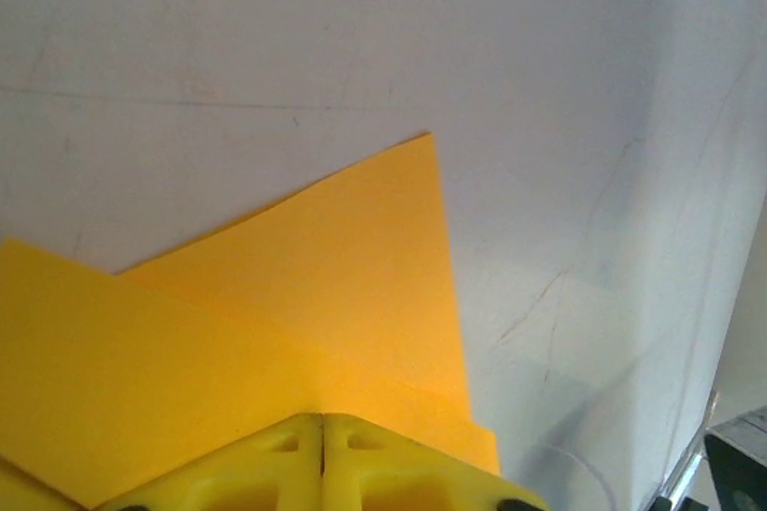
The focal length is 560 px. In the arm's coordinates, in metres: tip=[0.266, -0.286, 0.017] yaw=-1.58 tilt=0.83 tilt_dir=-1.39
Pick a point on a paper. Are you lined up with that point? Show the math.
Paper: at (286, 308)
Where the gripper would land if it went straight down: (312, 437)
Error right in the picture ≈ -0.005 m
Error up in the picture ≈ 0.027 m
Picture right, in the arm's axes = (cos(yaw), sin(yaw)) = (cos(-1.58), sin(-1.58)) = (-0.009, -1.000)
Picture up, in the arm's axes = (-sin(yaw), cos(yaw)) = (1.000, -0.009)
Move = error right × picture right + error up × picture up = -0.005 × (-0.009, -1.000) + 0.027 × (1.000, -0.009) = (0.027, 0.005) m
Target = tip + move = (0.266, -0.286) + (0.027, 0.005) = (0.293, -0.281) m
Distance to move = √(0.027² + 0.005²) = 0.027 m
Lined up (within 0.02 m)? 0.027 ≥ 0.02, so no
